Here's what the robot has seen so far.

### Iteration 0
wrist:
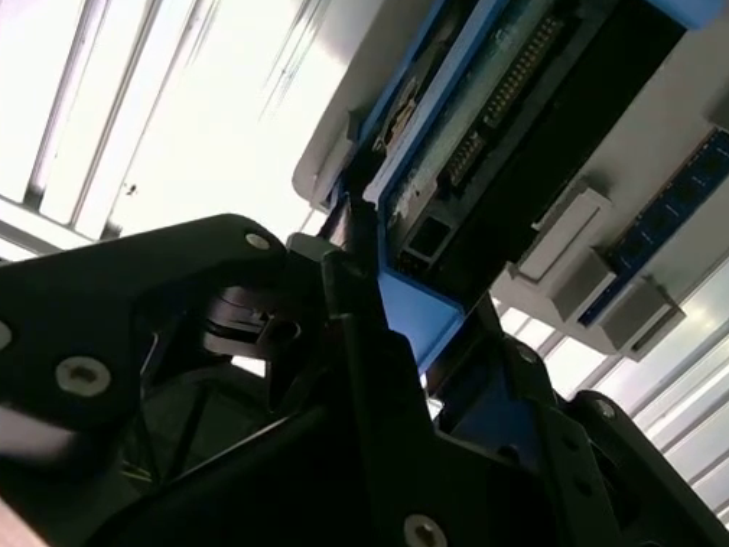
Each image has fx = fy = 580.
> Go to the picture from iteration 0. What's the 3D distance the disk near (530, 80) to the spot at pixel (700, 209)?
8.4 inches

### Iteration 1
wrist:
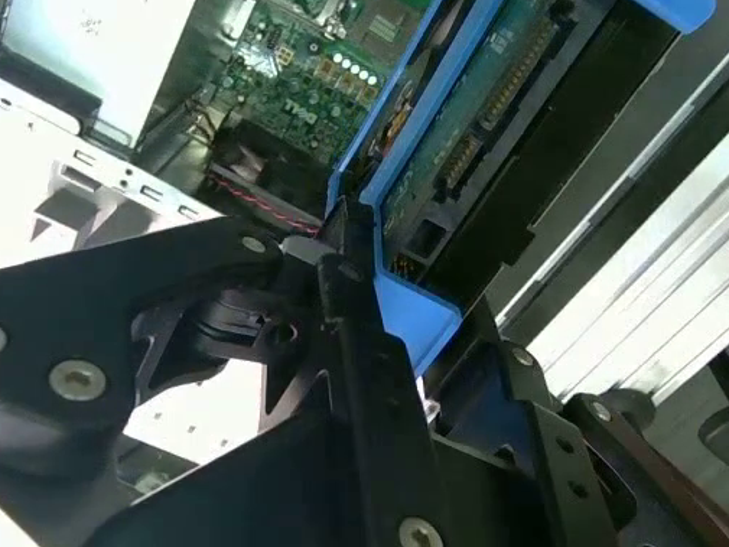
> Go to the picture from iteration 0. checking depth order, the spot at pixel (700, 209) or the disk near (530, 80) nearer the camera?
The disk near (530, 80)

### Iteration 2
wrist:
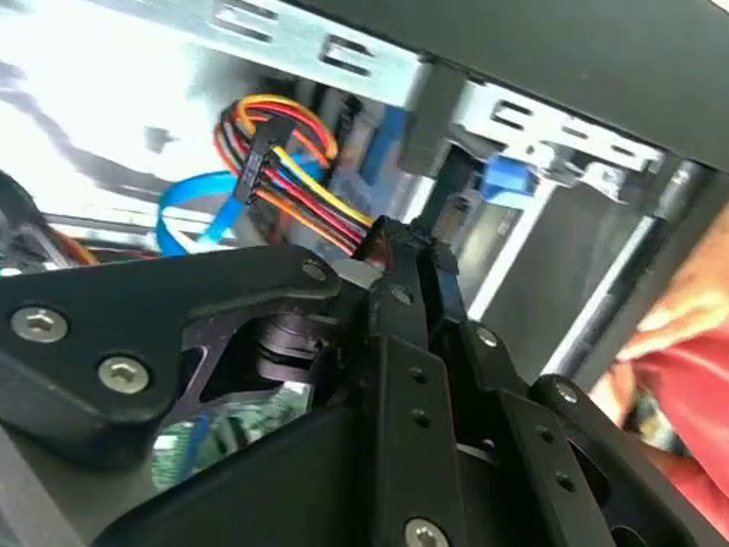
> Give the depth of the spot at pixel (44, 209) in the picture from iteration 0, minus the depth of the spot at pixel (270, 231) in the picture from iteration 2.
1.5 inches
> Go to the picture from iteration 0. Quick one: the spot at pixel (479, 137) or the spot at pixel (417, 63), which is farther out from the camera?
The spot at pixel (417, 63)
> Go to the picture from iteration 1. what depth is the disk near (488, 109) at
4.6 inches
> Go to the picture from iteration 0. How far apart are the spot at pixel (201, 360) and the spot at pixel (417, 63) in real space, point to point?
5.3 inches
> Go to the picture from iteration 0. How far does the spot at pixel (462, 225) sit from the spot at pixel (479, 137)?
0.7 inches
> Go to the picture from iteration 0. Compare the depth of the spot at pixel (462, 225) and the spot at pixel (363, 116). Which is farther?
The spot at pixel (363, 116)
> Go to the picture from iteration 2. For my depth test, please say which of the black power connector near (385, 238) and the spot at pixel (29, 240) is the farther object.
The spot at pixel (29, 240)
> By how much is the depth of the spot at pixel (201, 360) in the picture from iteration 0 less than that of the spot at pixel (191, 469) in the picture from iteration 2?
10.5 inches
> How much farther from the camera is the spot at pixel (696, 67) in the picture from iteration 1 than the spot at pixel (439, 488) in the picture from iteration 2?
9.3 inches
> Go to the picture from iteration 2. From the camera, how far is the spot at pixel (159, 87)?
10.4 inches
